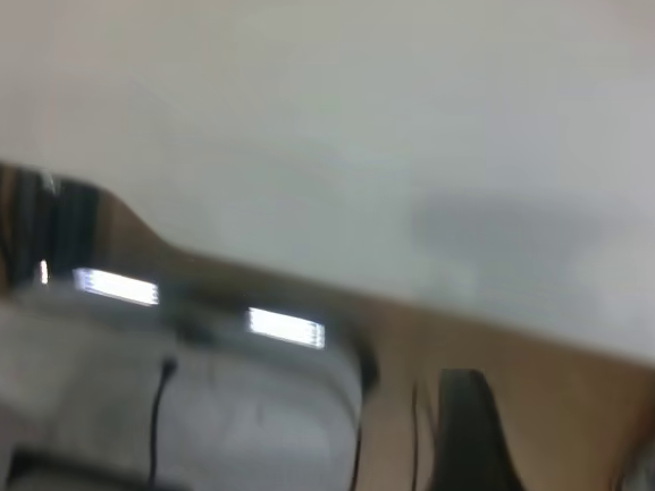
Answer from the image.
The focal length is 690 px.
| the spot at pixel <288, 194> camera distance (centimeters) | 40.0 |
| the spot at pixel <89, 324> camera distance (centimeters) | 41.4 |
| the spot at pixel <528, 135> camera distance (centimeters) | 38.6 |
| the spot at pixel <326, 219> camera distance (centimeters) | 40.0 |
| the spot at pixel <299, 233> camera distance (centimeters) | 40.2 |
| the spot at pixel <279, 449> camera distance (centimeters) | 40.6 |
